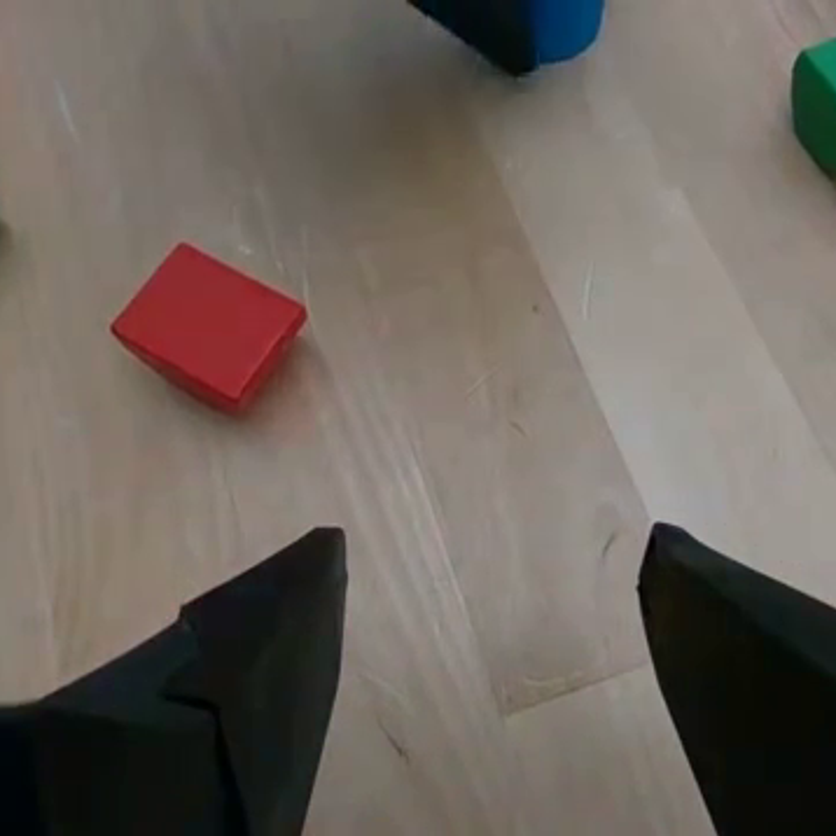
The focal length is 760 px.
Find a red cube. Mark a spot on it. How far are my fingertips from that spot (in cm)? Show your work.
Where the fingertips would meet: pixel (507, 555), depth ≈ 10.9 cm
Red cube: pixel (206, 325), depth ≈ 18.2 cm
Ahead = object depth - fingertip depth = 18.2 - 10.9 = 7.3 cm
Right of the fingertips ≈ -6.5 cm
Down from the fingertips ≈ -4.2 cm
Distance = √(ahead² + right² + down²) = √(7.3² + (-6.5)² + (-4.2)²) = 10.6 cm
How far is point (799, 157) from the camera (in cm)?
21.5
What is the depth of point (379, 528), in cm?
18.2
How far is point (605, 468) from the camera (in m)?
0.184
